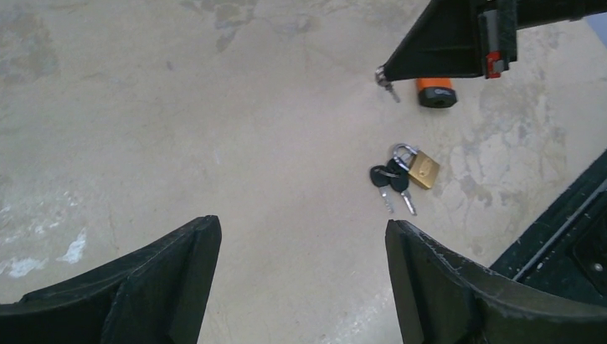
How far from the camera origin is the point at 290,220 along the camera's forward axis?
1.178 feet

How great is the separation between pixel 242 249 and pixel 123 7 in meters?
0.28

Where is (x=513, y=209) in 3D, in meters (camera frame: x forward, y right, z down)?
(0.431, 0.260, 0.047)

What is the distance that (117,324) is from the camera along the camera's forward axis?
0.07 meters

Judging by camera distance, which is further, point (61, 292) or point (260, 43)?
point (260, 43)

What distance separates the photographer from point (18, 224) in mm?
303

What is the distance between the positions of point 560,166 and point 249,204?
1.382 feet

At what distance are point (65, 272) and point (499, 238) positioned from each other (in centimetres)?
44.2

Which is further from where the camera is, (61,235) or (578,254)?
(578,254)

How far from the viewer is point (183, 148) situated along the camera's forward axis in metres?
0.35

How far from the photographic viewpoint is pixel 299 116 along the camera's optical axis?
0.39 m

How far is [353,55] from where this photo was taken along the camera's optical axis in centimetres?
43.2

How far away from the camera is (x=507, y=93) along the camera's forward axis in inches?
18.98

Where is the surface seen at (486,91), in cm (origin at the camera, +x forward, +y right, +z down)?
(47.2, 24.8, -10.9)

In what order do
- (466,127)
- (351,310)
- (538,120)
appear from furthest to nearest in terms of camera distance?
(538,120) > (466,127) > (351,310)

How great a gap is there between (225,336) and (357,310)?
0.13 metres

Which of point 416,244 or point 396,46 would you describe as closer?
point 416,244

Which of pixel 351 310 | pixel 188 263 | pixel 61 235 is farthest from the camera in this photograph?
pixel 351 310

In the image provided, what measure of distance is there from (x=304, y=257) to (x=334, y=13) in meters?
0.30

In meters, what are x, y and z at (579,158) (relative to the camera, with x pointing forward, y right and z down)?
(0.483, 0.390, -0.019)

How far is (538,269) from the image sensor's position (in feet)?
1.36

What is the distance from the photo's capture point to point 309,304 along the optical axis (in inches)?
13.45

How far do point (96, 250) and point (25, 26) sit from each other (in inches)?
8.83
